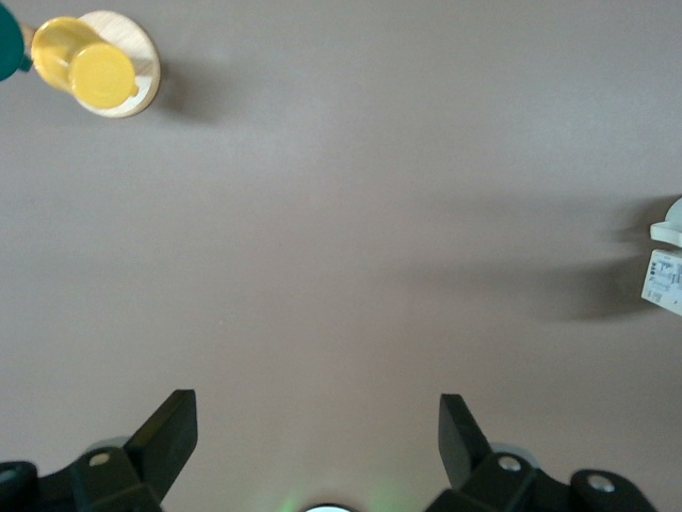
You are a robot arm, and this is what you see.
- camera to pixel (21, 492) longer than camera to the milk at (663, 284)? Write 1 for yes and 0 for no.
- 0
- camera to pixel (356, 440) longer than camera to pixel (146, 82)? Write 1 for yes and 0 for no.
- 1
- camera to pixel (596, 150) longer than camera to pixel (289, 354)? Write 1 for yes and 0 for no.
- 0
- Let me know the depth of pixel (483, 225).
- 22.9 in
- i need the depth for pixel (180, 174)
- 23.1 in
